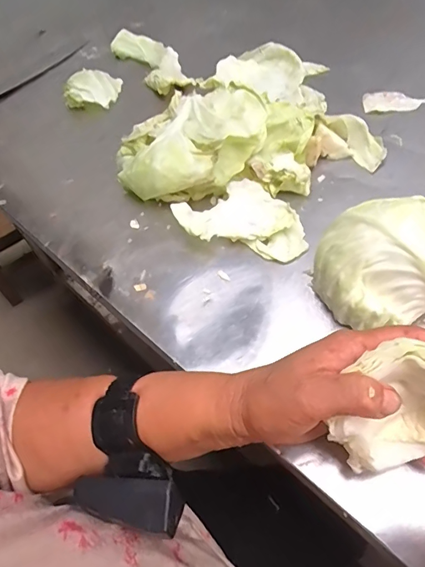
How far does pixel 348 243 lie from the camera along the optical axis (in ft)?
1.11

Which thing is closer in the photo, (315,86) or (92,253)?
(92,253)

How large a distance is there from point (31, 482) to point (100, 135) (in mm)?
390

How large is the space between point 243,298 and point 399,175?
0.23 m

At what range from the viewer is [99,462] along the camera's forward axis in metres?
0.30

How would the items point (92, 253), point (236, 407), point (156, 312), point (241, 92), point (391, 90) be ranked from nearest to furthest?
1. point (236, 407)
2. point (156, 312)
3. point (92, 253)
4. point (241, 92)
5. point (391, 90)

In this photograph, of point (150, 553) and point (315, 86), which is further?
point (315, 86)

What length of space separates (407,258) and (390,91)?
33.3 cm

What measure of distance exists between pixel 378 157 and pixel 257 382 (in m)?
0.33

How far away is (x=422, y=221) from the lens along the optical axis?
0.33 meters

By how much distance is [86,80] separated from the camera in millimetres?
597

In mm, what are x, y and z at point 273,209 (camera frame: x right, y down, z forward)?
(61, -73, 424)

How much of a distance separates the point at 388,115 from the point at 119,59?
15.96 inches

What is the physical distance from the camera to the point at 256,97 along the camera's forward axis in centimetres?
47.6

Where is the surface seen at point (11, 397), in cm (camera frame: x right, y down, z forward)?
(-14.9, 8.5, 31.9)

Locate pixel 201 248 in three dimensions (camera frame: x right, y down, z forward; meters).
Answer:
(-0.011, -0.034, 0.417)

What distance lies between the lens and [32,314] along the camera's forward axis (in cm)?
144.5

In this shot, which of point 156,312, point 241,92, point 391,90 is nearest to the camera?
point 156,312

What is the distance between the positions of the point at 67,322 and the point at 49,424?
1224 millimetres

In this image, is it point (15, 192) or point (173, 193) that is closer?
point (173, 193)

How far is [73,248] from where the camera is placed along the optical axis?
43.1cm

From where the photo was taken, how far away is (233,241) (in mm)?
413

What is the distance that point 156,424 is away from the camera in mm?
285
